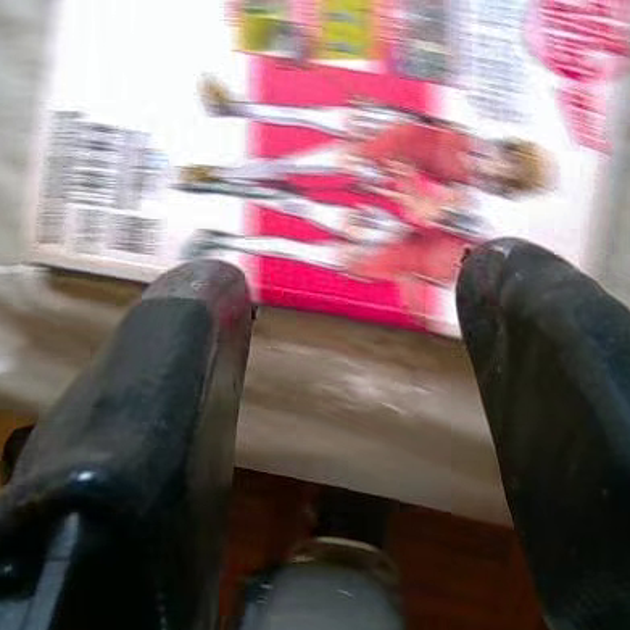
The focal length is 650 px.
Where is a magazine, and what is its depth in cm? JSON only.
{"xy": [348, 142], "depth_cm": 23.0}
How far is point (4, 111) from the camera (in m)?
0.247
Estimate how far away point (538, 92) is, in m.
0.224
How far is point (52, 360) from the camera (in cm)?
26.5
